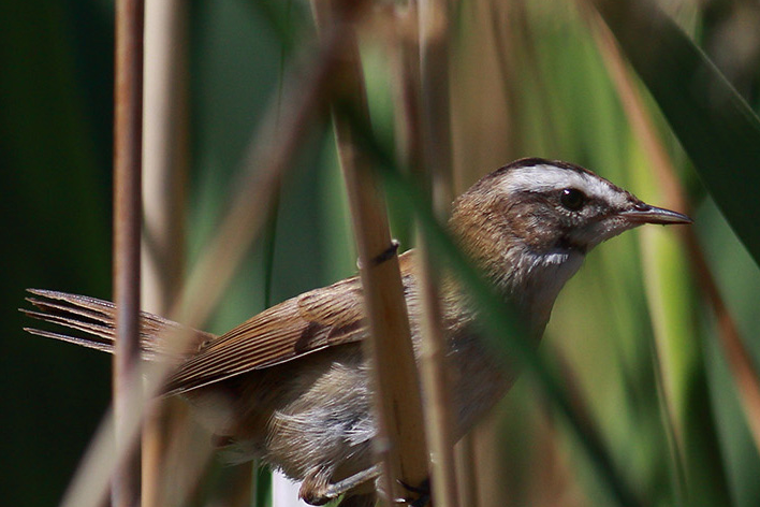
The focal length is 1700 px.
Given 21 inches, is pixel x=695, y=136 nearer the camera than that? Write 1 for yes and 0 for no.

1

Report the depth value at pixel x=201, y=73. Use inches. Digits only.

12.2

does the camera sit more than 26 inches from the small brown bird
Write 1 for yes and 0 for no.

0

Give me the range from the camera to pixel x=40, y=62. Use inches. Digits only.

11.8

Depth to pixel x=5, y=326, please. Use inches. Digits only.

12.2

